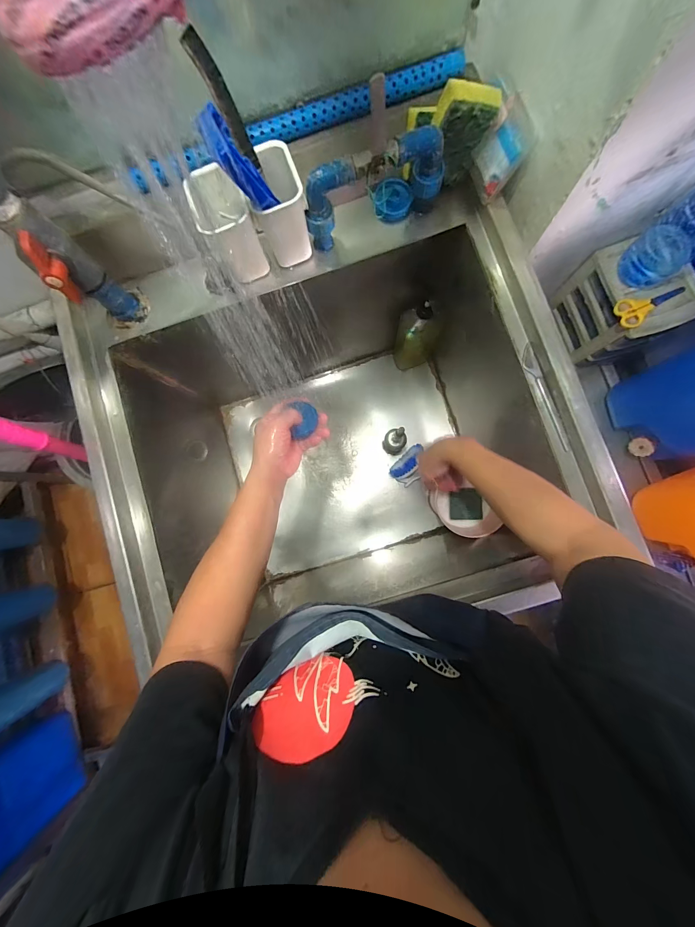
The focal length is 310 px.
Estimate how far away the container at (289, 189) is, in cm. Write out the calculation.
Opposite edges: (270, 141), (287, 268)
Real size ≈ 18.7 cm
Size in pixels = √((287 − 270)² + (268 − 141)²) = 128 px
Depth = focal length × real size / size in pixels = 310 × 18.7 / 128 = 45.3 cm
